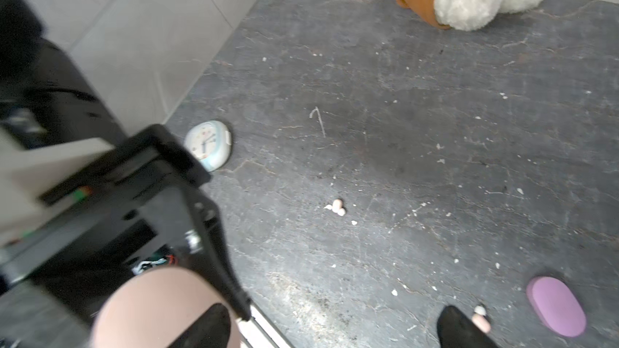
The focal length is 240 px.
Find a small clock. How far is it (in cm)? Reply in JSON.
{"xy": [208, 144], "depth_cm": 50.1}
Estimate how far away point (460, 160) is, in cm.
38.6
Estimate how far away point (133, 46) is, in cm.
56.3
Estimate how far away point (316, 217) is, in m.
0.424
